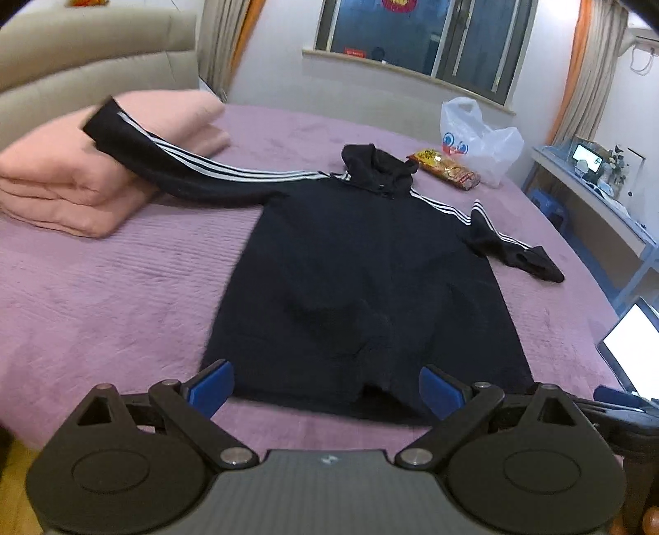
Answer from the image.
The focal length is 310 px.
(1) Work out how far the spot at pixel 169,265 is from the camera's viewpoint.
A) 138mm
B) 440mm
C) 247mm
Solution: B) 440mm
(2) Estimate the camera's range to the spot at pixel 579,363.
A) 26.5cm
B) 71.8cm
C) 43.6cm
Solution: C) 43.6cm
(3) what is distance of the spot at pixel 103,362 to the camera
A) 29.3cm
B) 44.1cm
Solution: A) 29.3cm
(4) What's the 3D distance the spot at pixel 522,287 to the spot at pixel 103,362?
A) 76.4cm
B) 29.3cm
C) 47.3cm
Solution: A) 76.4cm
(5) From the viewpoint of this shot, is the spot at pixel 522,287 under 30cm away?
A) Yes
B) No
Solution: B) No
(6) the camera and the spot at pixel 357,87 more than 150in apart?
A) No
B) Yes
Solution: A) No
